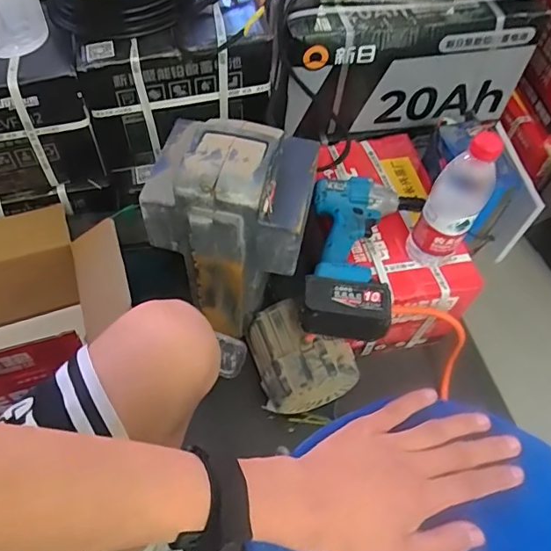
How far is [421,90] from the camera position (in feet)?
2.811

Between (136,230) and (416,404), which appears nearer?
(416,404)

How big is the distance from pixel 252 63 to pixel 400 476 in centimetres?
57.5

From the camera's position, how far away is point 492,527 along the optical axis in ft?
1.267

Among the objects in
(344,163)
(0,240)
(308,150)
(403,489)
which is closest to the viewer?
(403,489)

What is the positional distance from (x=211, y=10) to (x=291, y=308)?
0.461m

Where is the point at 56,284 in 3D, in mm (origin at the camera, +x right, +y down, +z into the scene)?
(-368, 15, 818)

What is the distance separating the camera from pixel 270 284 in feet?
2.852

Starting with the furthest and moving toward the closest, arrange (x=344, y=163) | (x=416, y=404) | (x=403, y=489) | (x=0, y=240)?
(x=344, y=163) → (x=0, y=240) → (x=416, y=404) → (x=403, y=489)

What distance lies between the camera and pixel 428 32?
2.589ft

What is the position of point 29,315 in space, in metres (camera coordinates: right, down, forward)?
(-0.432, 0.070, 0.853)

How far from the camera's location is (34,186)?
2.491 feet

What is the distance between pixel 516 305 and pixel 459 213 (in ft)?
1.382

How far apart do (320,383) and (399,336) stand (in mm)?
178

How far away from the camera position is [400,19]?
0.774m

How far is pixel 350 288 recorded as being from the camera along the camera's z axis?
661 millimetres

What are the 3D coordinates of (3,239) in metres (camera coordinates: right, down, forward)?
(-0.424, -0.055, 0.743)

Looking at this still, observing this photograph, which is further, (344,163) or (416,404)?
(344,163)

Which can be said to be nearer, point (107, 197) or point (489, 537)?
point (489, 537)

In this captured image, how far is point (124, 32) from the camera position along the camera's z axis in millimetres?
670

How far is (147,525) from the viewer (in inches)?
10.68

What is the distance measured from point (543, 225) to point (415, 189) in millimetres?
289

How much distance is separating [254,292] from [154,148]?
0.290 m
